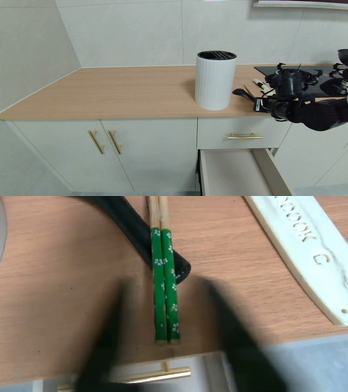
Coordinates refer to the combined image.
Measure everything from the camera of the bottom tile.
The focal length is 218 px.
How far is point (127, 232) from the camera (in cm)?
15.9
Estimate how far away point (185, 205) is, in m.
0.184
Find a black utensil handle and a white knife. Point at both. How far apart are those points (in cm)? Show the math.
Black utensil handle: pixel (119, 215), depth: about 16.0 cm
White knife: pixel (298, 228), depth: about 15.8 cm
Difference across the image: about 13.2 cm
Depth difference = 16.0 - 15.8 = 0.2 cm
Total distance = sqrt(difference across the image^2 + depth difference^2) = sqrt(13.2^2 + 0.2^2) = 13.2 cm
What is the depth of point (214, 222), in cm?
17.8
